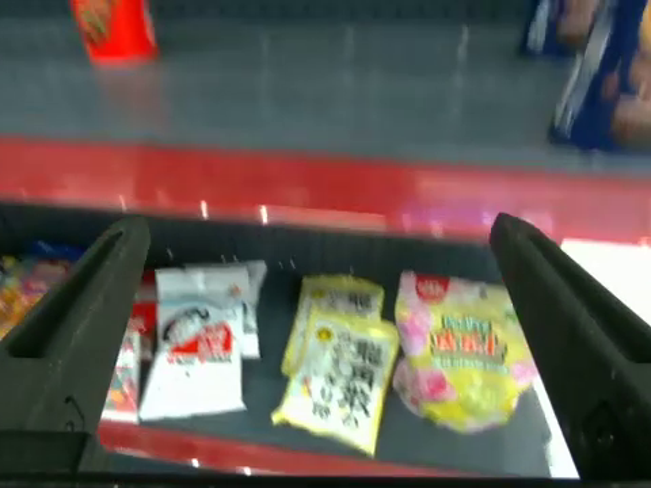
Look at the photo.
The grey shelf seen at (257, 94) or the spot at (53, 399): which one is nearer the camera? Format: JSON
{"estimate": "spot at (53, 399)"}
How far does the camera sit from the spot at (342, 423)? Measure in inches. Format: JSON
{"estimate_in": 22.5}
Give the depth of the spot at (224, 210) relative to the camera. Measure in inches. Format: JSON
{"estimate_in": 11.1}
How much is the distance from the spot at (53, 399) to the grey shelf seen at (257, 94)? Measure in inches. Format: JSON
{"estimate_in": 12.3}
